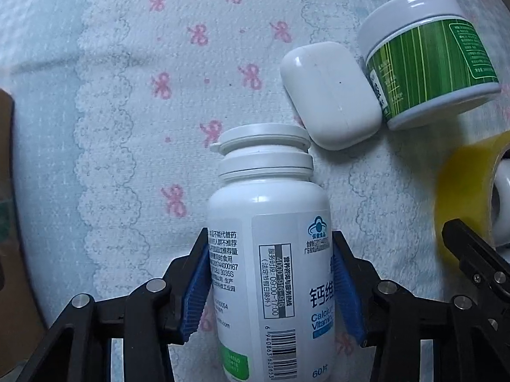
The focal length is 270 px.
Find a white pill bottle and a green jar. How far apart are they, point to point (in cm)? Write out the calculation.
White pill bottle: pixel (273, 250), depth ~ 8.0 cm
Green jar: pixel (428, 61), depth ~ 8.8 cm
Offset in the image plane ~ 9.4 cm
Depth offset = 8.8 - 8.0 = 0.8 cm
Total distance = sqrt(offset in the image plane**2 + depth offset**2) = sqrt(9.4**2 + 0.8**2) = 9.4 cm
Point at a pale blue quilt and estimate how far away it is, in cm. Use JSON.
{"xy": [186, 34], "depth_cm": 12.7}
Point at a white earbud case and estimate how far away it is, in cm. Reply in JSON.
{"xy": [329, 95], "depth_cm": 12.0}
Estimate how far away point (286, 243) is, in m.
0.081
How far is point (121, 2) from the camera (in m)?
0.124
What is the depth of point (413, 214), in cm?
13.0
